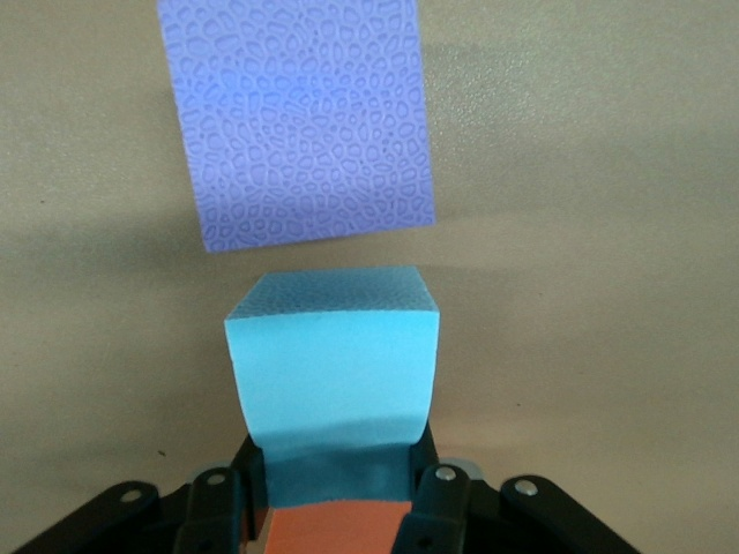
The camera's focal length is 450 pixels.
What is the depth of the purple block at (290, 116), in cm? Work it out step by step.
Real size ≈ 5.5 cm
Edges: (180, 126), (424, 105)
Apparent size = √((424 − 180)² + (126 − 105)²) = 245 px
Distance = focal length × real size / apparent size = 450 × 5.5 / 245 = 10.1 cm
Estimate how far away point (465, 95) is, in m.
0.161
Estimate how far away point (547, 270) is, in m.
0.179
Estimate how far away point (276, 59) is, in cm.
9.7
